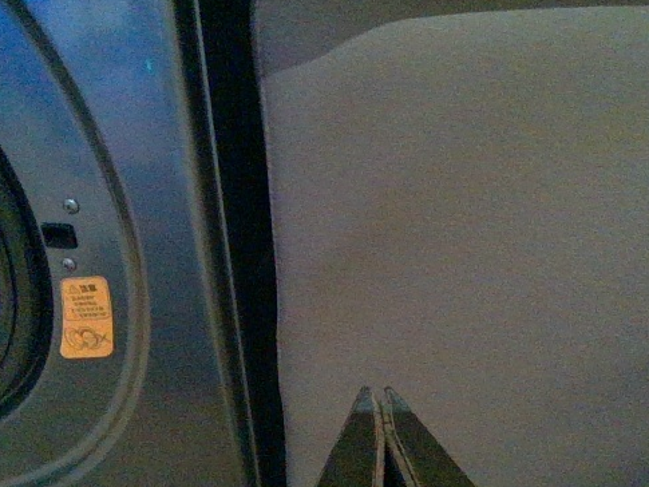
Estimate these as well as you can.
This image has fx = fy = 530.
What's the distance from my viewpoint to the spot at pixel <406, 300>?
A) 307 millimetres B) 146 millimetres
A) 307 millimetres
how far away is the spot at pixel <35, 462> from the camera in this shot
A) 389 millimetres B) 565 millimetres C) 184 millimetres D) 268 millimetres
A) 389 millimetres
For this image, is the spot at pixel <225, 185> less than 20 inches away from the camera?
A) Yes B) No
A) Yes
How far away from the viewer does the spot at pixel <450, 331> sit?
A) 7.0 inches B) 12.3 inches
B) 12.3 inches
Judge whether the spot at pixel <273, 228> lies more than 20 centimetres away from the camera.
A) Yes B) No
A) Yes
